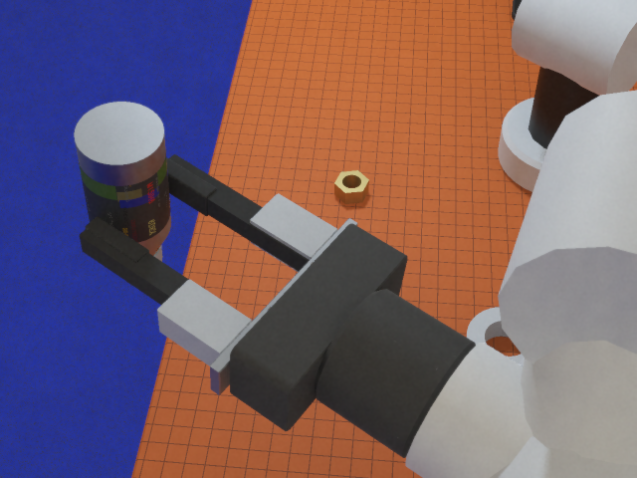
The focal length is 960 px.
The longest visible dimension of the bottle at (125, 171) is 3in.
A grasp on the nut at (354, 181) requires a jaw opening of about 1in.
